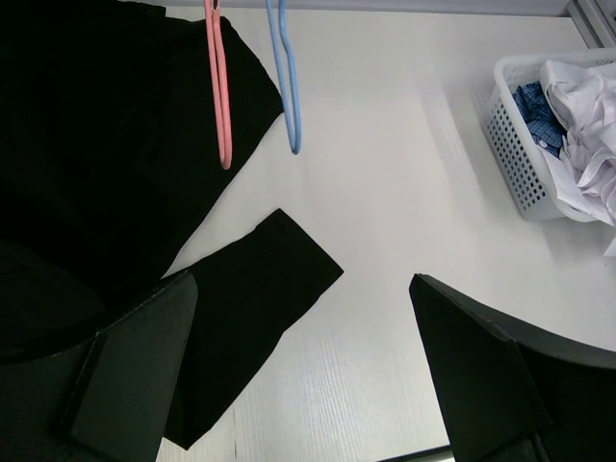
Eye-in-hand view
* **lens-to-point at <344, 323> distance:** 19 in
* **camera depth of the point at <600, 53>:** 23 in
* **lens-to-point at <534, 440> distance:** 3 in
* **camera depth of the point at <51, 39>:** 21 in
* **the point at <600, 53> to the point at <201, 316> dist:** 28 in
